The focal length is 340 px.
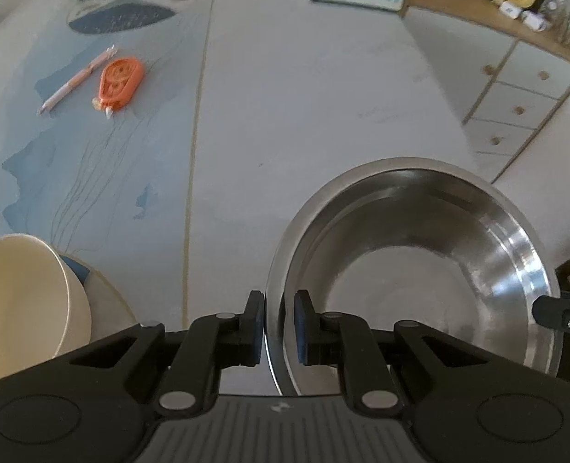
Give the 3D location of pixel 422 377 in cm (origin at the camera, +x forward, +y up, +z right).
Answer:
(7.0, -3.4, 3.2)

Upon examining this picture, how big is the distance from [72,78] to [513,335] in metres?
0.505

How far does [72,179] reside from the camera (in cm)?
28.3

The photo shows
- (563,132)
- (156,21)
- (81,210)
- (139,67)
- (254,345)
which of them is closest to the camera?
(254,345)

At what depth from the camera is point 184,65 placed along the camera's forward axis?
36.9 cm

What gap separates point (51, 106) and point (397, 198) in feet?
1.266

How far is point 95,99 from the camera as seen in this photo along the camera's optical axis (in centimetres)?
31.9

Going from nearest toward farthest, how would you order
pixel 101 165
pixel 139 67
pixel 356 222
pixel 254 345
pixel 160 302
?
pixel 254 345 → pixel 356 222 → pixel 160 302 → pixel 101 165 → pixel 139 67

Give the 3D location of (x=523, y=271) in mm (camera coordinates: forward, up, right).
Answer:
(181, -27, 152)

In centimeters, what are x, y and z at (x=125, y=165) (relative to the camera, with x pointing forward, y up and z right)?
(29.7, 6.1, -15.1)

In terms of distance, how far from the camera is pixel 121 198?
0.281 m

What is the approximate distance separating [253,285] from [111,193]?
154 millimetres

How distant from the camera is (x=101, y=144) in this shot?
0.304m

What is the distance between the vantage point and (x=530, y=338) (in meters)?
0.165

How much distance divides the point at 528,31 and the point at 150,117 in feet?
2.726

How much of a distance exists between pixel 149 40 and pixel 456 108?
70.8 cm

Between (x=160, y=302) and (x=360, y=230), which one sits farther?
(x=160, y=302)

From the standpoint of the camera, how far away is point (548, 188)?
0.815 meters

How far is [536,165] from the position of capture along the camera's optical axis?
0.860 m

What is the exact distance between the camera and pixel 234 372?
0.230m

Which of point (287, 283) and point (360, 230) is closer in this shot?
point (287, 283)

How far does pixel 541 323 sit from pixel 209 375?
0.192 meters

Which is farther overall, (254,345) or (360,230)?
(360,230)
